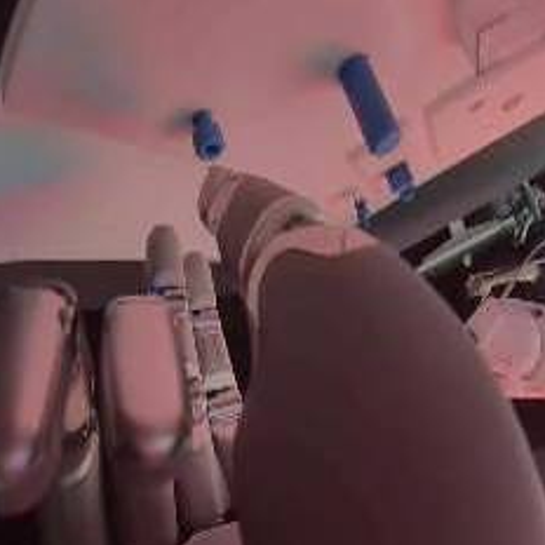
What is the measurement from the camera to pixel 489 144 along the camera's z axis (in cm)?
32.1

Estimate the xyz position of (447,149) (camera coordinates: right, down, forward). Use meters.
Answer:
(0.175, -0.105, 0.286)

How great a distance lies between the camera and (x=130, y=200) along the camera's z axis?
7.00 inches

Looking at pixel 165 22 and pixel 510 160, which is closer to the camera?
pixel 165 22

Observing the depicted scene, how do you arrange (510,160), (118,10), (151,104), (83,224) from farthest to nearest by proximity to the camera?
1. (510,160)
2. (83,224)
3. (151,104)
4. (118,10)

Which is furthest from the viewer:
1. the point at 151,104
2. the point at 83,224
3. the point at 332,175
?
the point at 332,175

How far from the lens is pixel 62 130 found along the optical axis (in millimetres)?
113

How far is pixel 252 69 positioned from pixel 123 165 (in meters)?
0.074

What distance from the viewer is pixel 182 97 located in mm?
129

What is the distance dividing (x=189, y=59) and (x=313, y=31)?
0.053m

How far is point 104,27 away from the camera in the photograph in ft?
0.289

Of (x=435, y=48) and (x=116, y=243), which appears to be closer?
(x=435, y=48)

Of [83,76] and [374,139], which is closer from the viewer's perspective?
[83,76]

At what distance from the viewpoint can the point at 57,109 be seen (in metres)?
0.104

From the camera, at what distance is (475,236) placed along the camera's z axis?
1570 mm

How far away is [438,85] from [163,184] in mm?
187

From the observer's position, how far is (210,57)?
0.117 metres

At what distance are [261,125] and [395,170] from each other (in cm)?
15.6

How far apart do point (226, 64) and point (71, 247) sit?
0.475 feet

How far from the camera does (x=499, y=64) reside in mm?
176

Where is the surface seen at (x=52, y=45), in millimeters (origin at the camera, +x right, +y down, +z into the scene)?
(-72, -63, 83)

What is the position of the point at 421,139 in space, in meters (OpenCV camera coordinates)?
(0.127, -0.095, 0.250)

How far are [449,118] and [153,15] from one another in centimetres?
23.0
